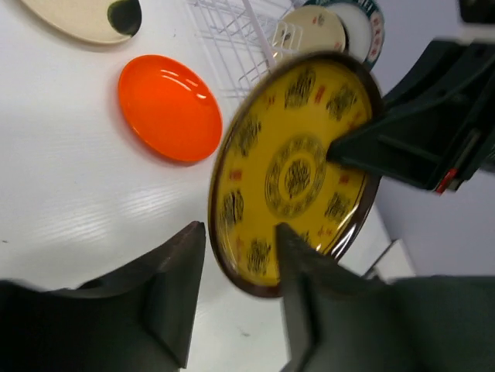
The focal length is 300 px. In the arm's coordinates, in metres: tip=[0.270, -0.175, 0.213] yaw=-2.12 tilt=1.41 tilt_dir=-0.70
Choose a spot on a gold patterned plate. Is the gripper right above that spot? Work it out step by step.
Gold patterned plate: pixel (274, 177)
Spot straight below the gripper: (228, 227)
Error right in the picture ≈ 0.027 m
Error up in the picture ≈ 0.035 m
Picture right, in the arm's axes = (cos(yaw), sin(yaw)) = (cos(-2.12), sin(-2.12)) = (-0.522, -0.853)
Picture up, in the arm's axes = (-sin(yaw), cos(yaw)) = (0.853, -0.522)
Move = error right * picture right + error up * picture up = 0.027 * (-0.522, -0.853) + 0.035 * (0.853, -0.522) = (0.016, -0.041) m
New position = tip + move = (0.270, -0.175) + (0.016, -0.041) = (0.286, -0.216) m
Distance to move = sqrt(0.016^2 + (-0.041)^2) = 0.044 m
Lined up (within 0.02 m)? 0.044 >= 0.02, so no
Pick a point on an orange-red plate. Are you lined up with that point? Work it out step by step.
Orange-red plate: pixel (168, 106)
Spot straight below the gripper: (228, 227)
Error right in the picture ≈ 0.035 m, after correcting for the viewing angle (in raw pixels, the point is left of the landing spot)
Error up in the picture ≈ 0.224 m
Picture right, in the arm's axes = (cos(yaw), sin(yaw)) = (cos(-2.12), sin(-2.12)) = (-0.522, -0.853)
Picture up, in the arm's axes = (-sin(yaw), cos(yaw)) = (0.853, -0.522)
Move = error right * picture right + error up * picture up = 0.035 * (-0.522, -0.853) + 0.224 * (0.853, -0.522) = (0.173, -0.147) m
New position = tip + move = (0.270, -0.175) + (0.173, -0.147) = (0.443, -0.322) m
Distance to move = sqrt(0.173^2 + (-0.147)^2) = 0.227 m
Lined up (within 0.02 m)? 0.227 >= 0.02, so no
